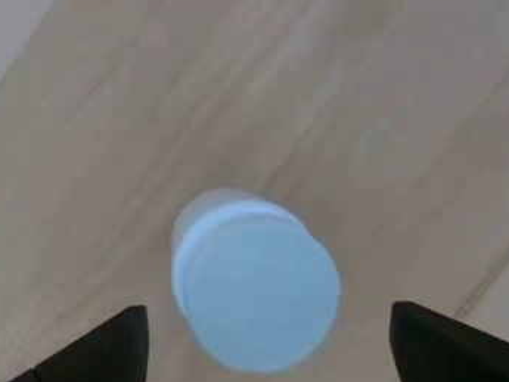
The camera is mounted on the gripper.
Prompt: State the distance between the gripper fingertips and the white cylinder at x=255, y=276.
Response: 11 mm

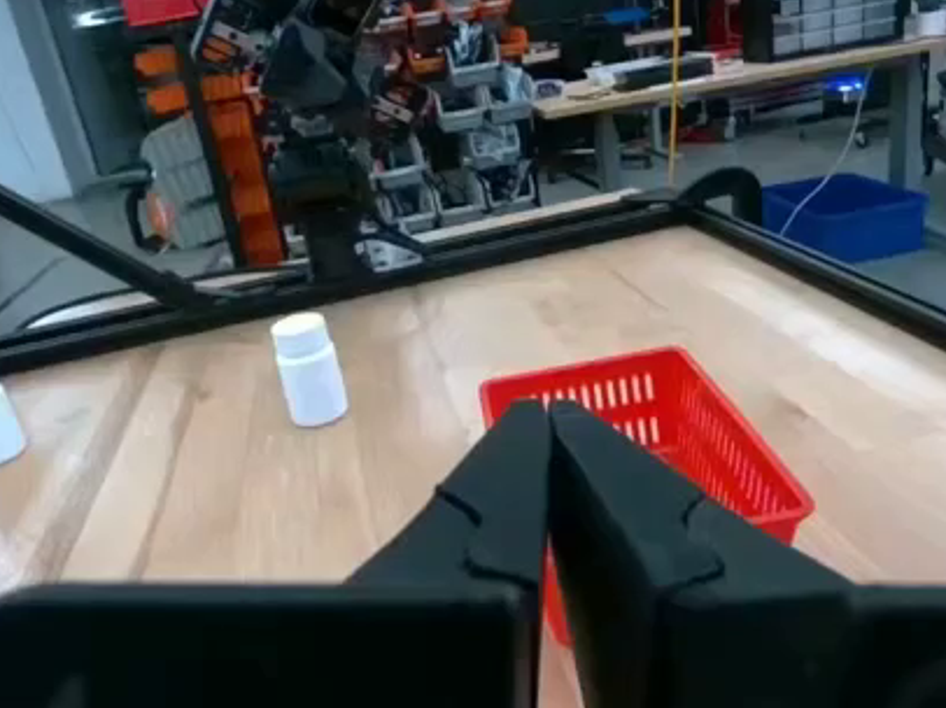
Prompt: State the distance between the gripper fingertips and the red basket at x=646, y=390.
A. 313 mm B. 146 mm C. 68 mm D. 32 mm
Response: A.

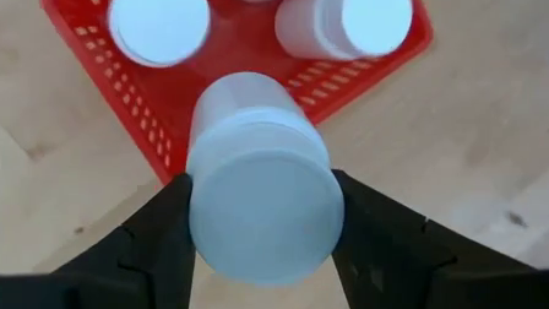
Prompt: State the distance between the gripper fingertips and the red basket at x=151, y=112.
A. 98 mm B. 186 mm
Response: A.

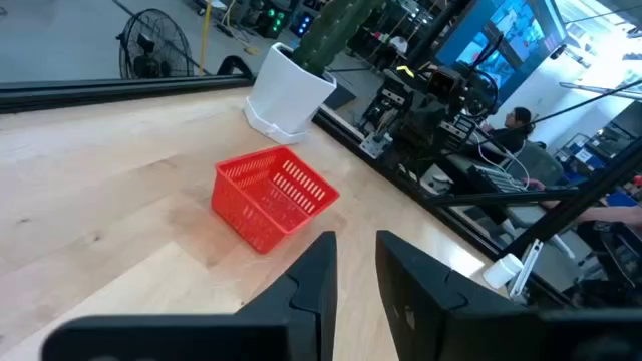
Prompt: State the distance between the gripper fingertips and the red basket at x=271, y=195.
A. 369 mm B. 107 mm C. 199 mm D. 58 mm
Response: A.

